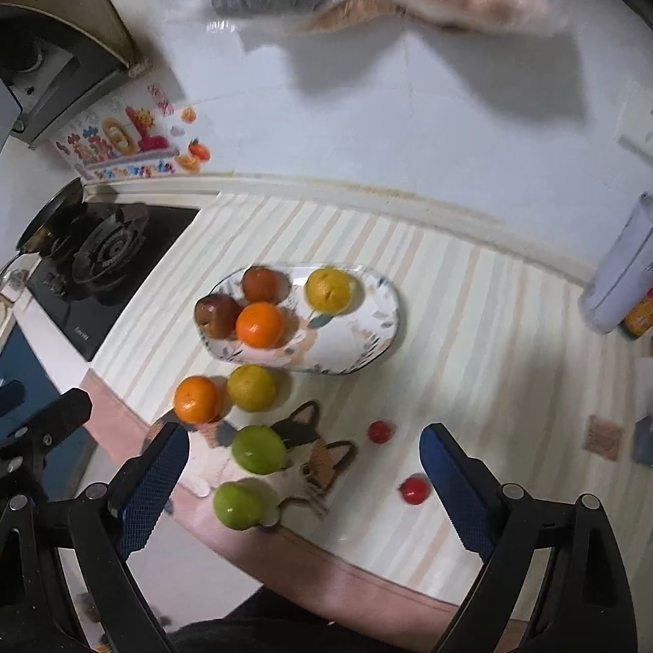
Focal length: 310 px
Along the camera's axes, how far is it from the oval patterned plate at 340,344 to the smaller lemon at 250,385 in each of left/right, up/down and forward/back? A rough figure will do.
Answer:
Left 107 millimeters, down 46 millimeters, back 44 millimeters
Is the smaller lemon too wide to fit between gripper fingers that open to 80 millimeters?
Answer:
Nope
